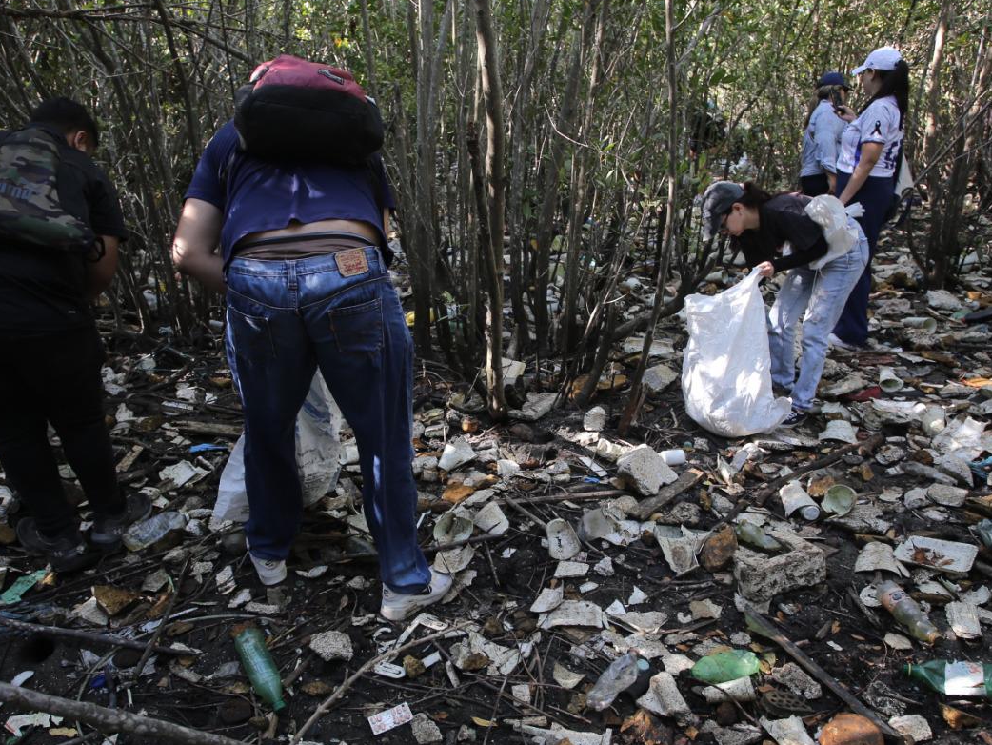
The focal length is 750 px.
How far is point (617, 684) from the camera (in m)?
2.17
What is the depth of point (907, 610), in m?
2.34
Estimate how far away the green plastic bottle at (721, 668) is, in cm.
217.8
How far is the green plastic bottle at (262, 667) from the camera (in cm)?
222.5
